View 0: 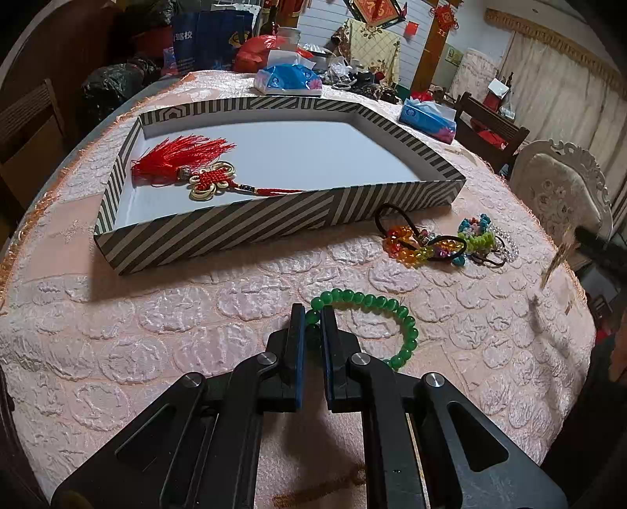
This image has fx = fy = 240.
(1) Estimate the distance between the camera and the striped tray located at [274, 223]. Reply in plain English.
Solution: The striped tray located at [274, 223] appears at a camera distance of 14.6 cm.
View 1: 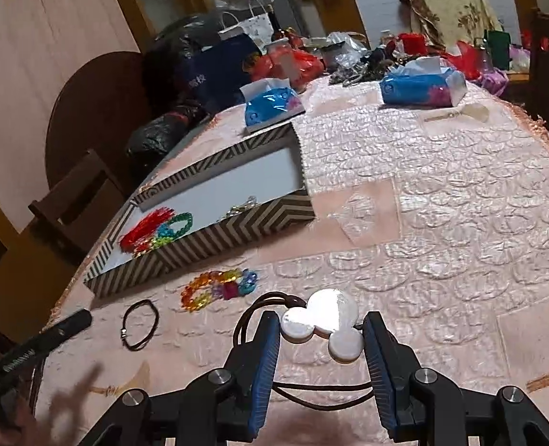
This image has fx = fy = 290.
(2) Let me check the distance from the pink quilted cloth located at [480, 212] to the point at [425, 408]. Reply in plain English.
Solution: The 3D distance between the pink quilted cloth located at [480, 212] and the point at [425, 408] comes to 20.8 cm.
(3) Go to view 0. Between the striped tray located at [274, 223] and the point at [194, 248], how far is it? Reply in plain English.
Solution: In the real scene, the point at [194, 248] and the striped tray located at [274, 223] are separated by 5.1 cm, point to point.
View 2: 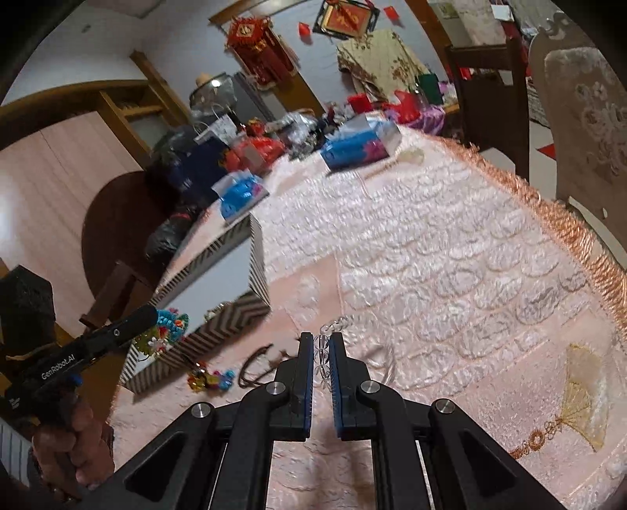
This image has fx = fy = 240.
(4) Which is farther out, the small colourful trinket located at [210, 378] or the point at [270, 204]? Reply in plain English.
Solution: Seen from the camera, of the small colourful trinket located at [210, 378] and the point at [270, 204] the further one is the point at [270, 204].
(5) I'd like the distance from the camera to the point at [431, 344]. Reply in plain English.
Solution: The point at [431, 344] is at a depth of 14.6 cm.
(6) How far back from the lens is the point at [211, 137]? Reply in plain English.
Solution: The point at [211, 137] lies at roughly 78.9 cm from the camera.
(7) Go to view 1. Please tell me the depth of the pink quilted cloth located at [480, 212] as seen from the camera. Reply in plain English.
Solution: Relative to the camera, the pink quilted cloth located at [480, 212] sits at a depth of 20.6 cm.
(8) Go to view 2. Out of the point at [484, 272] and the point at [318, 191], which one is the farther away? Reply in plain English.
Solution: Depth comparison of the point at [484, 272] and the point at [318, 191]: the farther is the point at [318, 191].
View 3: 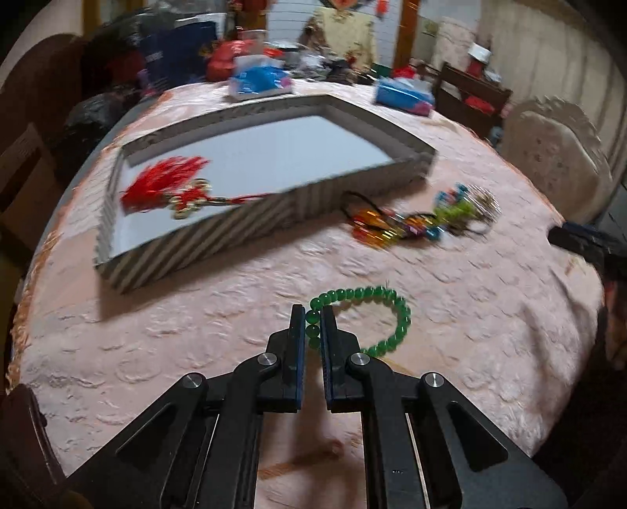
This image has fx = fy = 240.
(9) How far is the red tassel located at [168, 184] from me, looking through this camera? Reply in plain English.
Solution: In camera coordinates, the red tassel located at [168, 184] has a depth of 22.0 cm.
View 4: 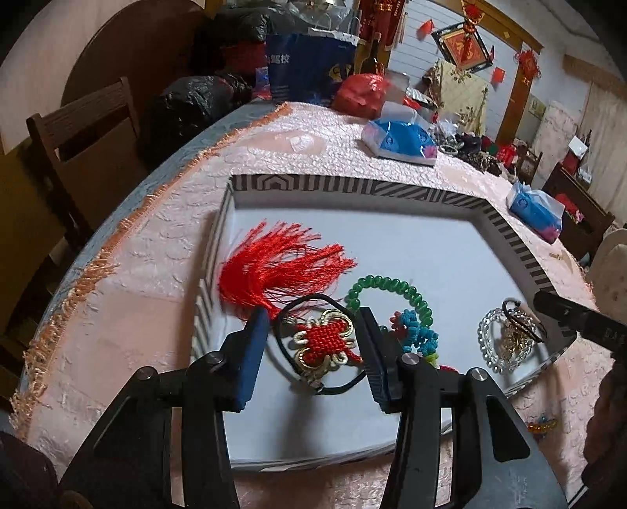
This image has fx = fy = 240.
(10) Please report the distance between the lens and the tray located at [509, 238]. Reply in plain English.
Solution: From the lens, the tray located at [509, 238] is about 22.9 cm away.
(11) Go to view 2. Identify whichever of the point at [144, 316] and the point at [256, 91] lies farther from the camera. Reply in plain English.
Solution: Between the point at [256, 91] and the point at [144, 316], the one that lies farther from the camera is the point at [256, 91].
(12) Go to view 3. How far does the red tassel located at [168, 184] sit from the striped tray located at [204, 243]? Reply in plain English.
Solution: Going straight from the striped tray located at [204, 243] to the red tassel located at [168, 184] covers 12.6 cm.
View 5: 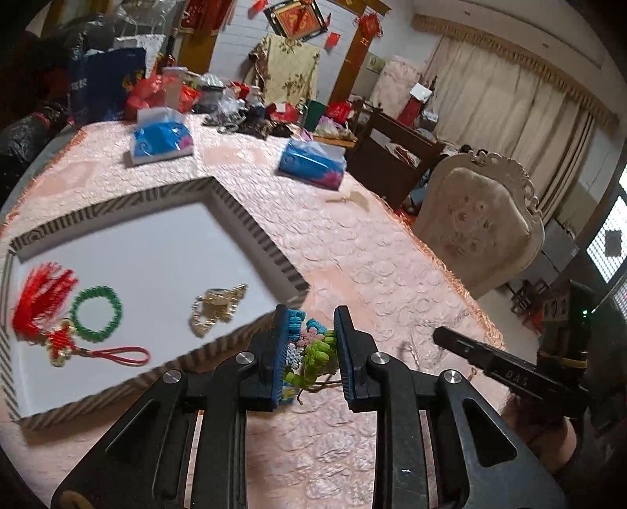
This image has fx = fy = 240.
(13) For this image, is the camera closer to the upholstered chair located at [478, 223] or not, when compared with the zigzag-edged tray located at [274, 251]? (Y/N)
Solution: N
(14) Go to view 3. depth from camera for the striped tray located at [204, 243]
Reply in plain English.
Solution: The camera sees the striped tray located at [204, 243] at a depth of 15.1 cm.
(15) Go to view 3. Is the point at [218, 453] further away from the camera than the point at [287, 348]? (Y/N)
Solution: N
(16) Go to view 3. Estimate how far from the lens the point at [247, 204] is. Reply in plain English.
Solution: The camera depth at the point at [247, 204] is 14.8 cm.
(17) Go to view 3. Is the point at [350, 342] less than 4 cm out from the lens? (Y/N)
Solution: N
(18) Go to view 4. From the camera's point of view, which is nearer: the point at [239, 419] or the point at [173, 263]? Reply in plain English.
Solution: Between the point at [239, 419] and the point at [173, 263], the one closer to the camera is the point at [239, 419].
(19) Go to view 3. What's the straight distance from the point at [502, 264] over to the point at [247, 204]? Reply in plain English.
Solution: A string stretched from the point at [502, 264] to the point at [247, 204] would measure 23.0 cm.
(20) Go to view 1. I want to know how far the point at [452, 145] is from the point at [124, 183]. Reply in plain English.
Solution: A straight line from the point at [452, 145] to the point at [124, 183] would be 115.4 cm long.
